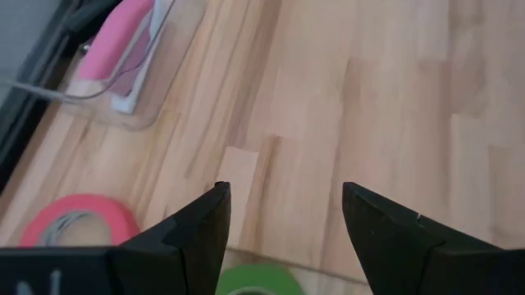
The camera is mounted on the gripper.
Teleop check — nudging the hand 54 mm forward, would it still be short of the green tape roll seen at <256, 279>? Yes
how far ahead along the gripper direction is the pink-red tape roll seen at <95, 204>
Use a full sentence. Ignoring sideways offset, the pink-red tape roll seen at <95, 204> is ahead of the fingertips along the approach axis by 0.156 m.
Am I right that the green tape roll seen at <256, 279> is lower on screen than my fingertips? Yes.
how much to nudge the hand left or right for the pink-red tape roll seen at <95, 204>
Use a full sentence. The left/right gap between the gripper fingers and the pink-red tape roll seen at <95, 204> measures 0.197 m to the left.
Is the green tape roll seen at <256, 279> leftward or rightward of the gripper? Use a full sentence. For alignment with the green tape roll seen at <256, 279>, the direction of travel is left.
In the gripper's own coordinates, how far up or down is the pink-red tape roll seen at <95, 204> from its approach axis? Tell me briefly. The gripper should go 0.100 m down.
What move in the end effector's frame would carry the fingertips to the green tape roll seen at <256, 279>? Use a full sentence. Go 0.018 m to the left, 0.139 m down and 0.092 m forward.
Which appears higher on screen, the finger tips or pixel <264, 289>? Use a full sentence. The finger tips are higher in the image.
